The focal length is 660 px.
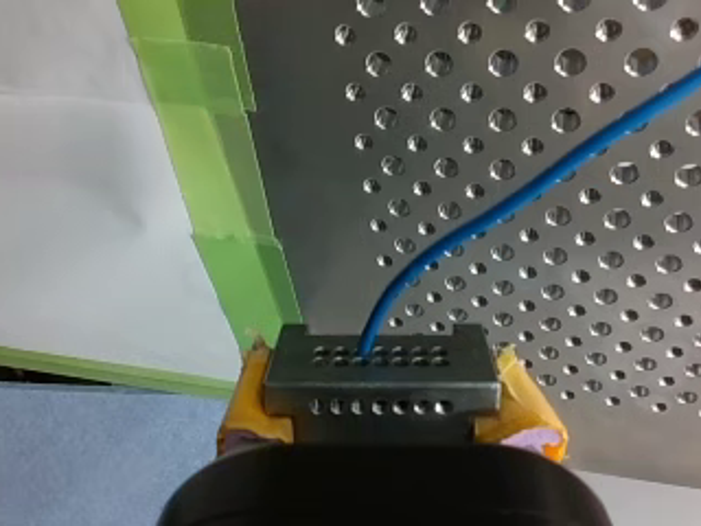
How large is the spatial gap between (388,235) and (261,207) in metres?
0.057

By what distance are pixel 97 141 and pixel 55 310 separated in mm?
156

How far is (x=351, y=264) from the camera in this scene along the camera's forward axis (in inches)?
11.60

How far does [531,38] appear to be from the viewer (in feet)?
0.660

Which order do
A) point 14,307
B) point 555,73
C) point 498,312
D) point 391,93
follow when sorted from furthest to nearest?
point 14,307 → point 498,312 → point 391,93 → point 555,73

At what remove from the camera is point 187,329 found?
0.375 m

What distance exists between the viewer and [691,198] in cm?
22.3

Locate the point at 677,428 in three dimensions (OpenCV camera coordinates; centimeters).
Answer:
(15.7, 7.9, 31.1)

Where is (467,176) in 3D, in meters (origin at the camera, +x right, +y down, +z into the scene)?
(0.043, -0.032, 0.243)

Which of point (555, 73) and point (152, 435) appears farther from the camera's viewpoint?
point (152, 435)

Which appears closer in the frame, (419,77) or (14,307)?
(419,77)

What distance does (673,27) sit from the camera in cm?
18.7

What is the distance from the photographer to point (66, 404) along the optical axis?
1.527ft

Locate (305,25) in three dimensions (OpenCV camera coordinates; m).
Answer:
(-0.015, -0.078, 0.220)

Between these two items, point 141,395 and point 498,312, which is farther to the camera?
point 141,395

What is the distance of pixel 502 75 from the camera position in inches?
8.37

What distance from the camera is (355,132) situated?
9.60 inches

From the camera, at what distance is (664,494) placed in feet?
1.174

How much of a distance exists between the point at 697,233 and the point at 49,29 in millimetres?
250

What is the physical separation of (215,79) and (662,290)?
0.617ft

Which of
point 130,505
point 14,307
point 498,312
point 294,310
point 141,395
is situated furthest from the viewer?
point 130,505

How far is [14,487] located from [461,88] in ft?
1.573

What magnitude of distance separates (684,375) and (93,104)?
10.83 inches
